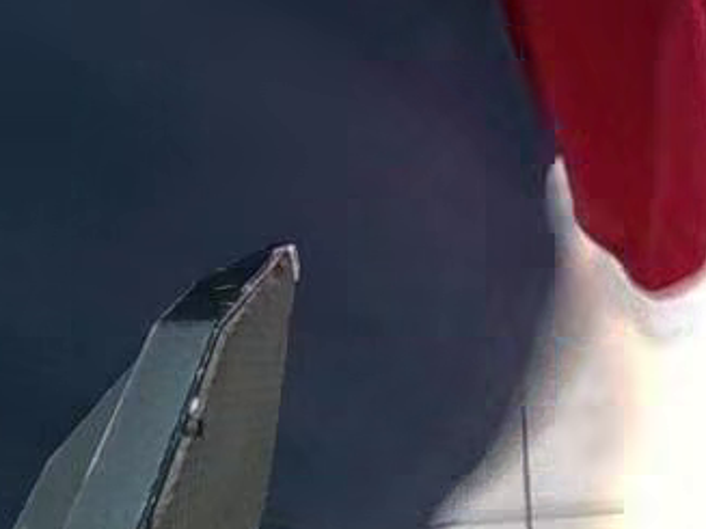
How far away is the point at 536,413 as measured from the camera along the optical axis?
801mm

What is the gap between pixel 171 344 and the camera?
9.1 centimetres

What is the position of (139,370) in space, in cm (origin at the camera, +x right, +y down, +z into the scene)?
(-2.0, 1.0, 8.9)

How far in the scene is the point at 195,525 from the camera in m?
0.082

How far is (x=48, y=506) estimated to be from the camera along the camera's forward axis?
0.259 feet

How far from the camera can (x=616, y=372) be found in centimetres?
78.7

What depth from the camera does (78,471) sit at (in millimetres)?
81

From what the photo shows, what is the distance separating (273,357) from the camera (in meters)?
0.105

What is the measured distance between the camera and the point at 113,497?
0.077 m

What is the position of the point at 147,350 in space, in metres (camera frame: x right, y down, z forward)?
(-0.020, 0.008, 0.090)

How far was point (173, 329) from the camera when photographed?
9.3cm
